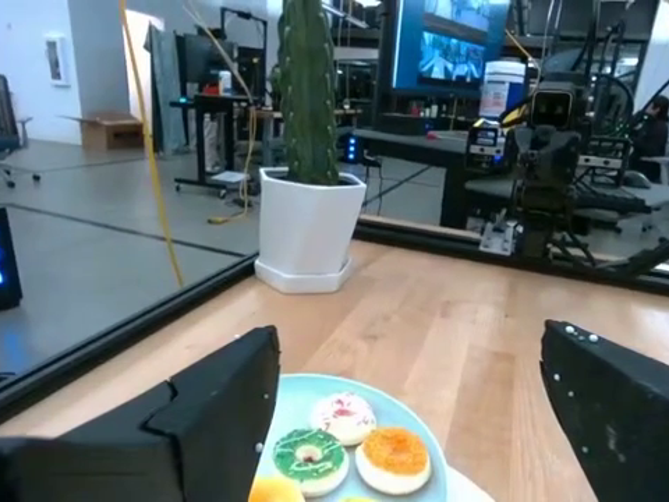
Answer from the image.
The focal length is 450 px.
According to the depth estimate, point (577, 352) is 3.4 inches from the camera.
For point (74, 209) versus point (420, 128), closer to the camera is point (420, 128).
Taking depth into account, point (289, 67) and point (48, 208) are 154.3 inches apart.
